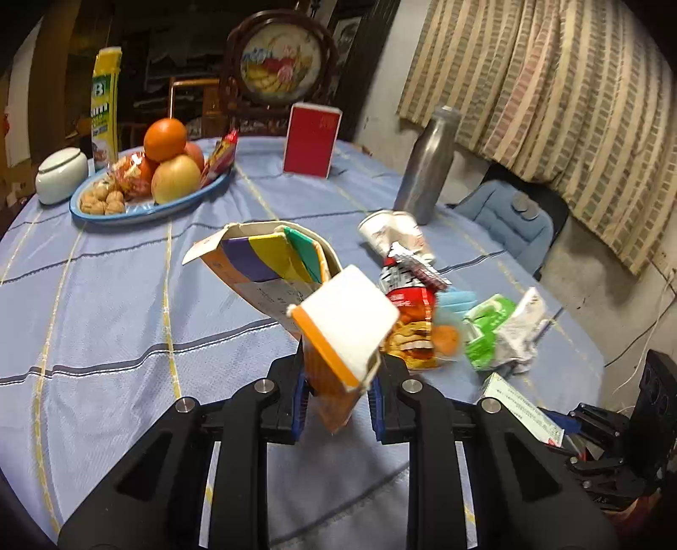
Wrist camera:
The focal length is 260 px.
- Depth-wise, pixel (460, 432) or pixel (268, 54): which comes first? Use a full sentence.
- Measured from the camera, the closer of pixel (460, 432) and pixel (268, 54) is pixel (460, 432).
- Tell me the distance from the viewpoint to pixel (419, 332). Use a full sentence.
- From the look of it, pixel (419, 332) is 0.189m from the camera.
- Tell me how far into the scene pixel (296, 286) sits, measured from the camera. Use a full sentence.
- The distance between the camera and pixel (296, 286) comes out to 0.110m.
